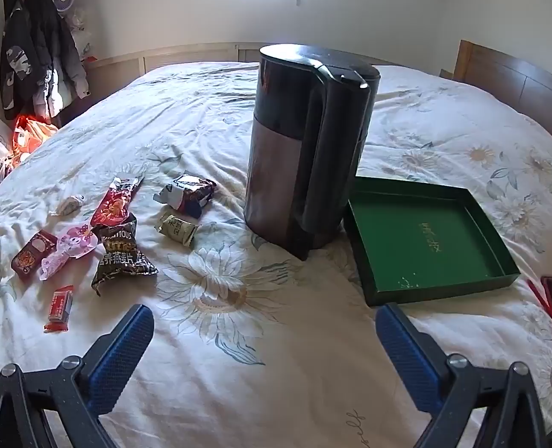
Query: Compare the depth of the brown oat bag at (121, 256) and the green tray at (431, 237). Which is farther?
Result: The green tray.
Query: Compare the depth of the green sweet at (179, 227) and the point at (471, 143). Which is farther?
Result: The point at (471, 143).
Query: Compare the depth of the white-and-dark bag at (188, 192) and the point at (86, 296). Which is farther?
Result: The white-and-dark bag at (188, 192).
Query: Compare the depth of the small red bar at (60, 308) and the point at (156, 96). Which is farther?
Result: The point at (156, 96).
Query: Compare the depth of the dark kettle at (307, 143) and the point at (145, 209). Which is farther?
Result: The point at (145, 209).
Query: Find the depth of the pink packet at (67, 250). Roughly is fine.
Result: 0.27 metres.
